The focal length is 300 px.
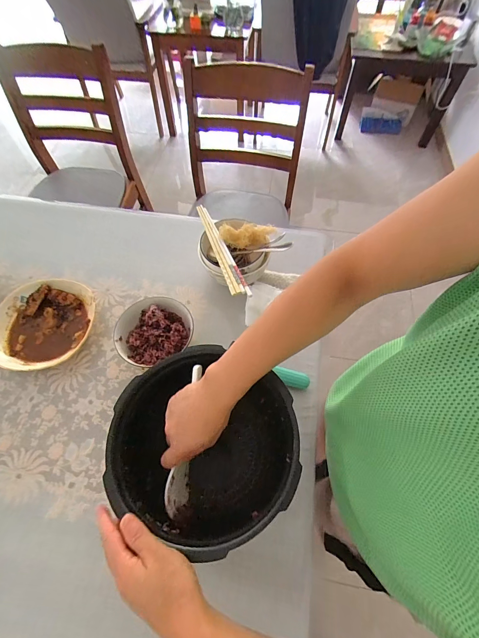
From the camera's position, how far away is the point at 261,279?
2.113 feet

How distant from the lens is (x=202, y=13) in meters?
1.61

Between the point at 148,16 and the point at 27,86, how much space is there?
4.294ft

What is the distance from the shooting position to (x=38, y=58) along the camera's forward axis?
1.01m

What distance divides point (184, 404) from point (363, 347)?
0.33 metres

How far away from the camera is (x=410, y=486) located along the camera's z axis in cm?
25.7

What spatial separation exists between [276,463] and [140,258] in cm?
50.8

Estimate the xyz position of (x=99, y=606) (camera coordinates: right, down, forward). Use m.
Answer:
(-0.190, 0.389, 0.403)

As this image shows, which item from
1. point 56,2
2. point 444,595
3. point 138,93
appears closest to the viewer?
point 444,595

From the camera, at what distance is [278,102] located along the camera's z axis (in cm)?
109.3

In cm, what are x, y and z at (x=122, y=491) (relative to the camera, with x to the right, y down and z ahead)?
(-13.6, 20.1, 34.6)

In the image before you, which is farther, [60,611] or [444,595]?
[60,611]

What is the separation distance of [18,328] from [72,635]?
19.48 inches

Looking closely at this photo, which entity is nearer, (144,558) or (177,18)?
(144,558)

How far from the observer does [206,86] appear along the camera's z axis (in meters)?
1.02

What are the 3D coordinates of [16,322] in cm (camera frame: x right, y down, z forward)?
(-44.6, 0.7, 59.7)

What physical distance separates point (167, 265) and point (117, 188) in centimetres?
90.9

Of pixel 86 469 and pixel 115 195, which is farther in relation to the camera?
pixel 115 195

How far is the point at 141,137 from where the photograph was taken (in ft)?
7.20

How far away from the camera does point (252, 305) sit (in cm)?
59.4

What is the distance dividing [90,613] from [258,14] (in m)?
2.60

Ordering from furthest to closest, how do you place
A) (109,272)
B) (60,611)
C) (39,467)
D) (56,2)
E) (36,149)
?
(56,2)
(36,149)
(109,272)
(39,467)
(60,611)

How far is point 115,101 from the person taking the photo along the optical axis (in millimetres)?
1108
